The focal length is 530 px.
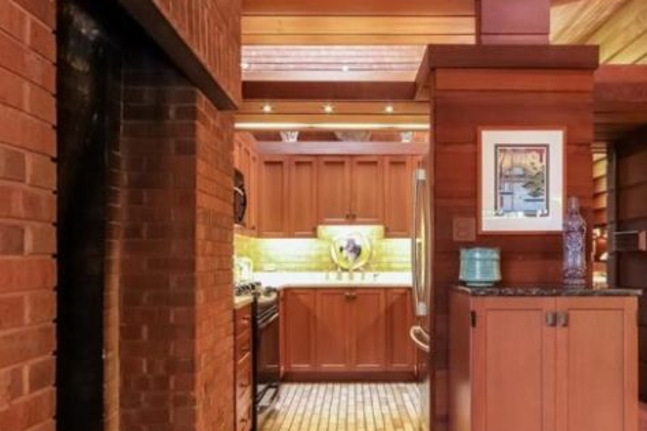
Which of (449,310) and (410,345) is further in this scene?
(410,345)

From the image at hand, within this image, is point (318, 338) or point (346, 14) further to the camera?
point (318, 338)

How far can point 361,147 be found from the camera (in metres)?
5.81

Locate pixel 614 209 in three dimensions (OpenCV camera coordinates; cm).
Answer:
(286, -6, 504)

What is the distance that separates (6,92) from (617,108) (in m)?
4.03

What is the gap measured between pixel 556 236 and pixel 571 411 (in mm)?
1047

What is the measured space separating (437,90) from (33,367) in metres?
2.52

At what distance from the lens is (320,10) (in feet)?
12.0

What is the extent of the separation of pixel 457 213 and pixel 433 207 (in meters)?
0.14

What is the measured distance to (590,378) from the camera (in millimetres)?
2290

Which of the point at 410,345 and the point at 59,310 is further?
the point at 410,345

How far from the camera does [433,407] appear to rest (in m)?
2.94

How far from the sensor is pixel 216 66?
7.83 feet

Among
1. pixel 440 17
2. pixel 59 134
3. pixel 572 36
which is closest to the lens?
pixel 59 134

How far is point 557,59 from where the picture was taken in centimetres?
297

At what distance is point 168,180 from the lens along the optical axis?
236cm

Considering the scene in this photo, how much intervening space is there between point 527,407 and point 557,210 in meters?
1.19

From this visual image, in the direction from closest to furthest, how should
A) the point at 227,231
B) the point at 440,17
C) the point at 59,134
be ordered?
1. the point at 59,134
2. the point at 227,231
3. the point at 440,17

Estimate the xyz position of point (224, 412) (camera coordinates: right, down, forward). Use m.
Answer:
(-0.52, 1.04, 2.74)

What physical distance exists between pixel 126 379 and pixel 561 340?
1940 mm

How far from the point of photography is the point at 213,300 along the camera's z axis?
2572 mm

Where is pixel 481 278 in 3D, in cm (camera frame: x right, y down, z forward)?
(84, 34, 276)

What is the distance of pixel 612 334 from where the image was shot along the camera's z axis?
231cm
